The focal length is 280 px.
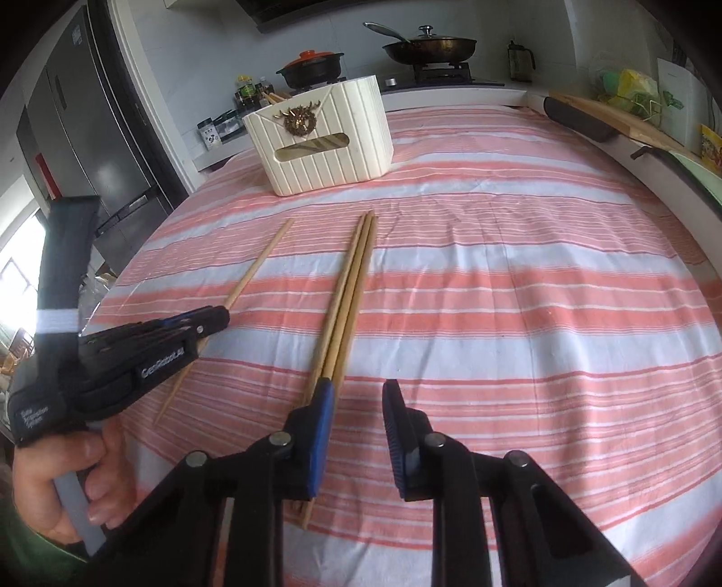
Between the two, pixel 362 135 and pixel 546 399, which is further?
pixel 362 135

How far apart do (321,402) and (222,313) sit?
133 mm

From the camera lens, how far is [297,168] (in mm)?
305

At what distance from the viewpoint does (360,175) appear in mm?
300

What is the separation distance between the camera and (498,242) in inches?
7.32

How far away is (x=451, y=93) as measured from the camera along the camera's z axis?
50.3 cm

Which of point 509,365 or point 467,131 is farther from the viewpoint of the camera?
point 467,131

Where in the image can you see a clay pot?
(312,67)

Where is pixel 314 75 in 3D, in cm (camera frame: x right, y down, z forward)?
(-14.4, -80.7, 68.0)

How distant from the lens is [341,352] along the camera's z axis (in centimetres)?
15.8

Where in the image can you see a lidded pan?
[429,45]

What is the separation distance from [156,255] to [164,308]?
0.600ft

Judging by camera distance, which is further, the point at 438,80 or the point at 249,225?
the point at 438,80

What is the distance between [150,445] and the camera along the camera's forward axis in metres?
0.14

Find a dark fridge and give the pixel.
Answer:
(90,113)

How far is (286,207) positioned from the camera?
1.017 feet

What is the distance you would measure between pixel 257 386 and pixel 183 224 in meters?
0.40

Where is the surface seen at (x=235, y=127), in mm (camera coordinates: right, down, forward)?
(-439, -668, 769)

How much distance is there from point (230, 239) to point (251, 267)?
9.1 centimetres

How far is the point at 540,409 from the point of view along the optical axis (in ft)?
0.35

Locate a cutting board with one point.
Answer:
[600, 113]
